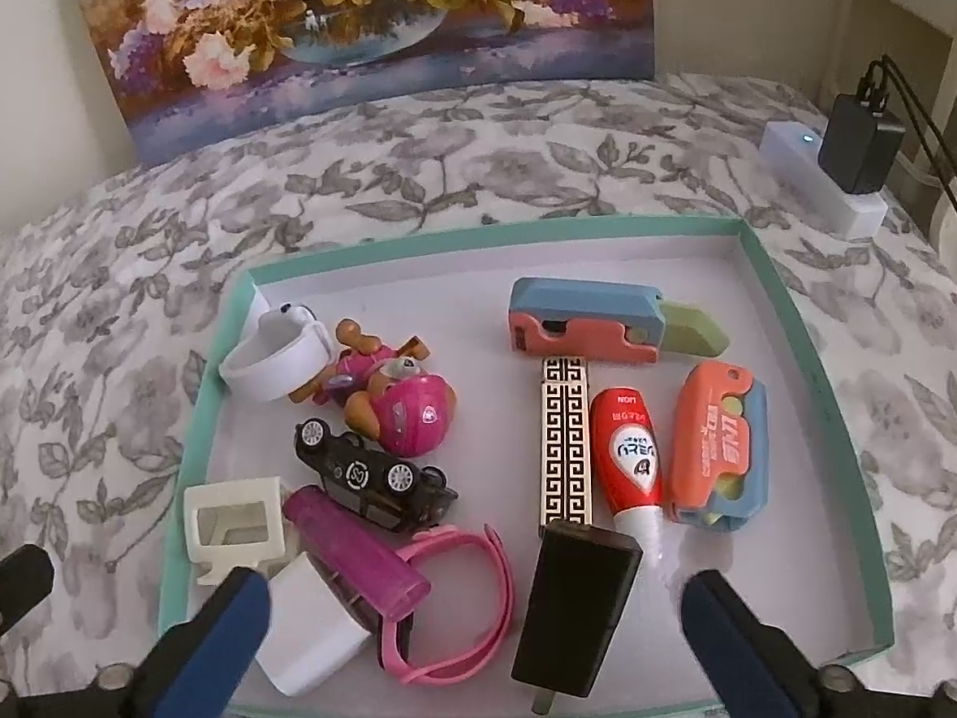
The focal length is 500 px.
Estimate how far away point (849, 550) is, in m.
0.166
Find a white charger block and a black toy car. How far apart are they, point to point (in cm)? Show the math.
White charger block: at (315, 635), depth ≈ 16.4 cm
Black toy car: at (391, 492), depth ≈ 18.1 cm
Offset across the image ≈ 5.8 cm
Depth offset = 18.1 - 16.4 = 1.7 cm
Distance = √(offset across the image² + depth offset²) = √(5.8² + 1.7²) = 6.0 cm
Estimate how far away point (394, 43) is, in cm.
37.8
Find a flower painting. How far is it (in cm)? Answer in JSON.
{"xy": [269, 34], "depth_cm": 35.9}
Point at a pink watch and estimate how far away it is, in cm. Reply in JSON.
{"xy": [446, 536], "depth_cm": 18.9}
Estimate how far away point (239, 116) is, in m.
0.431
